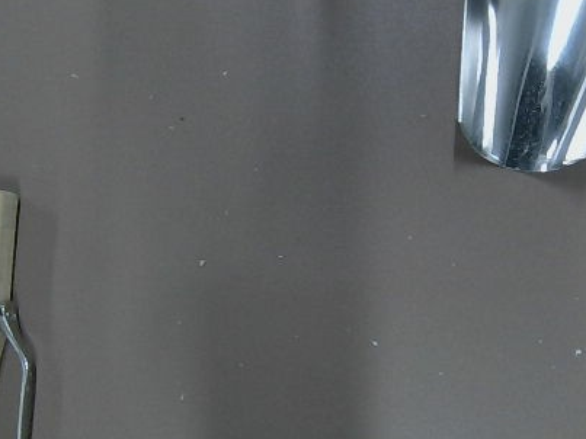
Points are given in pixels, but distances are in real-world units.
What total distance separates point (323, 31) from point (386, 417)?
0.21 meters

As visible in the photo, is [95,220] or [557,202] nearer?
[557,202]

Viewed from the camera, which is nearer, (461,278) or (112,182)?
(461,278)

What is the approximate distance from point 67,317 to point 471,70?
253mm

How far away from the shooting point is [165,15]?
1.256 ft

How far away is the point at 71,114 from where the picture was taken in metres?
0.39

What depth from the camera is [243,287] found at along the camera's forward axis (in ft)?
1.20

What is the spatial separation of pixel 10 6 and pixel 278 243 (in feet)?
0.67

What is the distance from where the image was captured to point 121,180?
0.38m

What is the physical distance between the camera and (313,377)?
0.35 metres

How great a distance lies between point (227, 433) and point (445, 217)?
6.49 inches

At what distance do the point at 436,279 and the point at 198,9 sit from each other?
19.6 centimetres

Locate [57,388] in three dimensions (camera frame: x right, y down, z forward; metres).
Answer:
(-0.131, 0.095, 0.378)

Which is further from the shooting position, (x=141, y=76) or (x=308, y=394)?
(x=141, y=76)

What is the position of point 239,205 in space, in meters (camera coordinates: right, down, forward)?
(-0.029, -0.007, 0.368)

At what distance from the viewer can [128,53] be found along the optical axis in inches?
15.16

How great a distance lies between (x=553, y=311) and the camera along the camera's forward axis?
33.5cm

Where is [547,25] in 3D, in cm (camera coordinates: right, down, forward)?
(12.2, -9.3, 32.1)

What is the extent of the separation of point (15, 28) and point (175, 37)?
94 millimetres

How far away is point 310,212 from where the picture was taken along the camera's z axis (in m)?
0.36

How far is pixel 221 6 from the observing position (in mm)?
377
